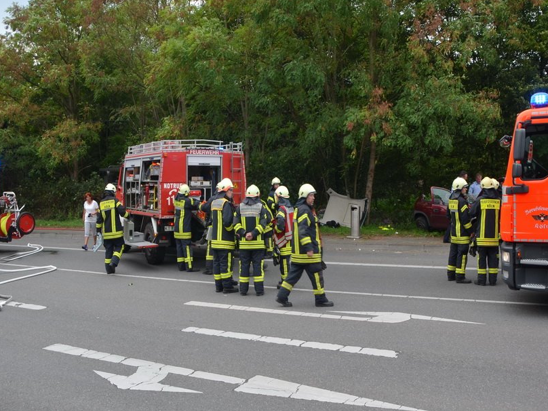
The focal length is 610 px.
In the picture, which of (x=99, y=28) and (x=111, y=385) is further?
(x=99, y=28)

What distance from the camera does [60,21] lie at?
2554 cm

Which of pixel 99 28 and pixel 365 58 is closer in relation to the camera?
pixel 365 58

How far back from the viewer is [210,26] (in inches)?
692

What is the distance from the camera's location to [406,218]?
19272 millimetres

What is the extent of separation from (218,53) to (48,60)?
11.9 meters

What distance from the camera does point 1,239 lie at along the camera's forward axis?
52.3 ft

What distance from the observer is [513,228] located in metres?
7.38

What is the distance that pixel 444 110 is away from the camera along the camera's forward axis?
15.6 metres

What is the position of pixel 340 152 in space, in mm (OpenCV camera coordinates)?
(2237, -1800, 20442)

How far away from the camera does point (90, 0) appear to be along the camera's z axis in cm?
2328

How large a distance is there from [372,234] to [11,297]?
10610 millimetres

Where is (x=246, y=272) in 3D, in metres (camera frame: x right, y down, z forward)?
(-0.43, 1.05, 9.49)

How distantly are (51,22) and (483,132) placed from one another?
18.1m

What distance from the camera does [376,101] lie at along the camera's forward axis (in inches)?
641

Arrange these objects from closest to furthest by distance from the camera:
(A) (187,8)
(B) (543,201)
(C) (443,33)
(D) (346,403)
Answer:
(D) (346,403) → (B) (543,201) → (C) (443,33) → (A) (187,8)

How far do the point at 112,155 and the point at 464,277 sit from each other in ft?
73.4

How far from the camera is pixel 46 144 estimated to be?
25.4m

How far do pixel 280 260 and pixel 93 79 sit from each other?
16.9 metres

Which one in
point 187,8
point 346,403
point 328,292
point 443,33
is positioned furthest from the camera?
point 187,8

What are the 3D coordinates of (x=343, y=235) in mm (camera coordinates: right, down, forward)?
(2023, 878, 17602)

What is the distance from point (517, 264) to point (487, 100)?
32.7 feet

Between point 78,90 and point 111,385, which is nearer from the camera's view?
point 111,385
